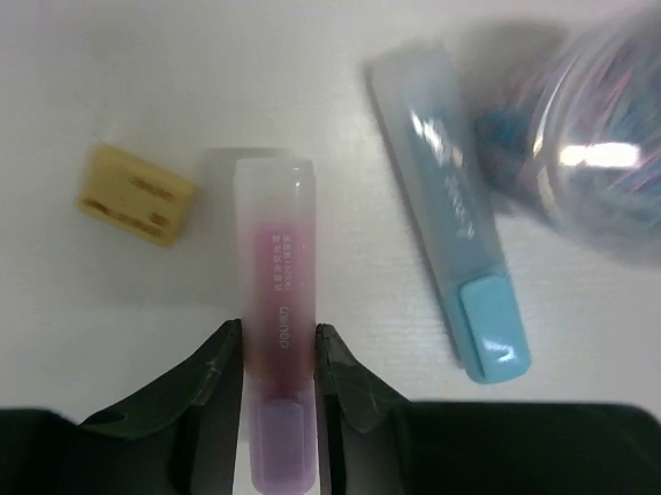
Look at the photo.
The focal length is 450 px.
The span of the pastel blue stick at <448, 207> from edge to edge is one inch.
The span of the beige eraser at <138, 193> from edge to edge is one inch.
Going straight from the pastel blue stick at <448, 207> to the pastel pink stick at <275, 265> covers two inches.
The real-world length of the pastel blue stick at <448, 207> comes to approximately five inches.
